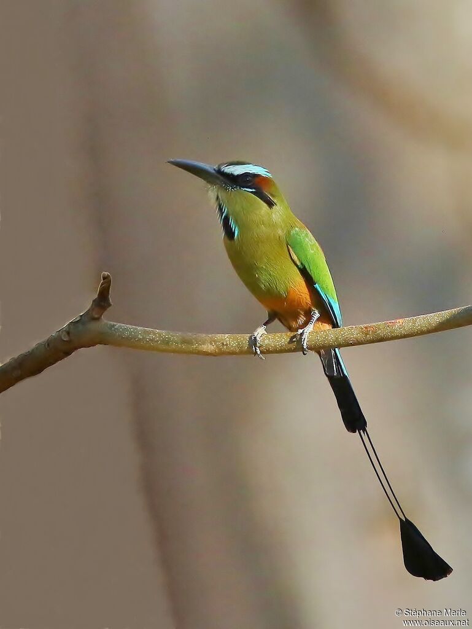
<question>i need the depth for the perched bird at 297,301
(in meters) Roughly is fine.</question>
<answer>It's 0.63 m away.</answer>
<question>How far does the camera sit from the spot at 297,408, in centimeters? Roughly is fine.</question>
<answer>About 78 cm.</answer>
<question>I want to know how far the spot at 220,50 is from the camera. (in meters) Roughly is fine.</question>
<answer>It's about 0.80 m away.</answer>
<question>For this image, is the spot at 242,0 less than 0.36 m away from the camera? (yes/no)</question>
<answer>No</answer>
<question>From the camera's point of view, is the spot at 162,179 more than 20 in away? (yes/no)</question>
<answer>Yes</answer>
